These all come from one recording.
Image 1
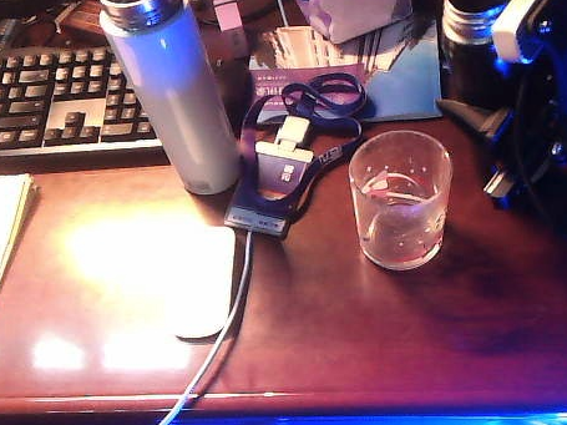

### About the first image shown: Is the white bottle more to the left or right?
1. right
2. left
2

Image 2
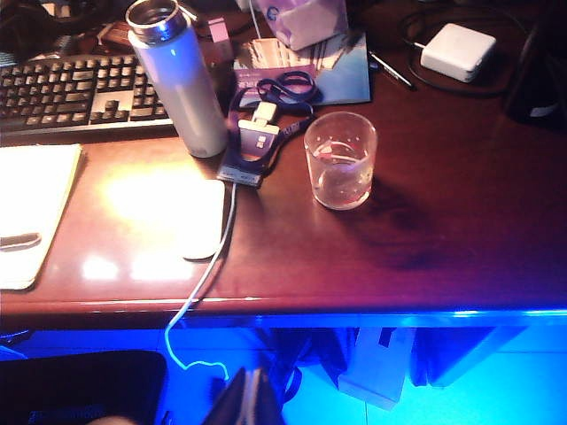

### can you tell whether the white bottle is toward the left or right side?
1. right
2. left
2

